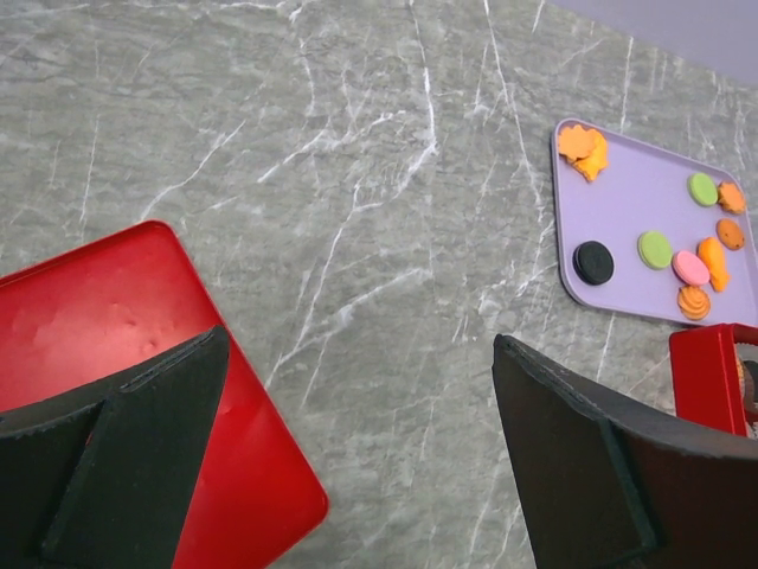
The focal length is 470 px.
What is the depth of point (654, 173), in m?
0.562
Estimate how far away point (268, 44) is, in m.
0.422
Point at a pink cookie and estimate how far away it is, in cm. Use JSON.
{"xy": [691, 269], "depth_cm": 52.0}
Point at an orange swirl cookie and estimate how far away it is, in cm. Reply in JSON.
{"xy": [693, 301], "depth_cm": 51.0}
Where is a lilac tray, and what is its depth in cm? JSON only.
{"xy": [641, 195], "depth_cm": 54.2}
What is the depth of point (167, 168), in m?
0.359
